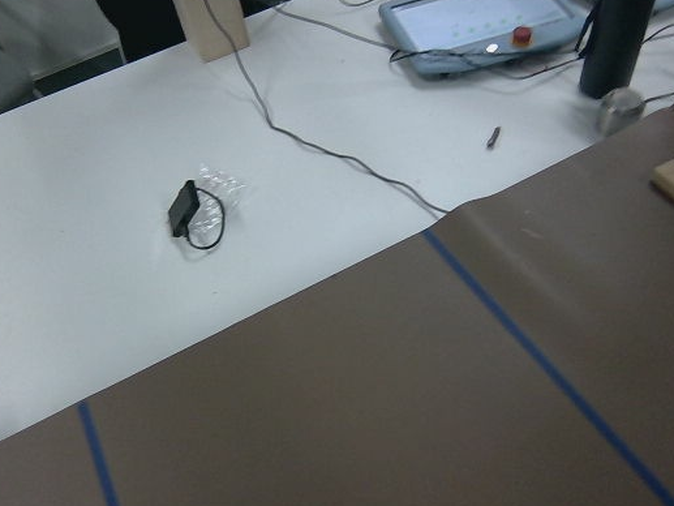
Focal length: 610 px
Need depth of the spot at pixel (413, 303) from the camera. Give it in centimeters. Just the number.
58.1
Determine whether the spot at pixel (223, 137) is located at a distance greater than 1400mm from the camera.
No.
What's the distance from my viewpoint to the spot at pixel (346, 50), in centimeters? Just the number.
94.8
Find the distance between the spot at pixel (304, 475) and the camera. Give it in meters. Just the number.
0.515
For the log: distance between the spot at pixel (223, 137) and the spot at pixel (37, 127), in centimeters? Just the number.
34.3
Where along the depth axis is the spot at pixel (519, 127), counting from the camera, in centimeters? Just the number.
79.6
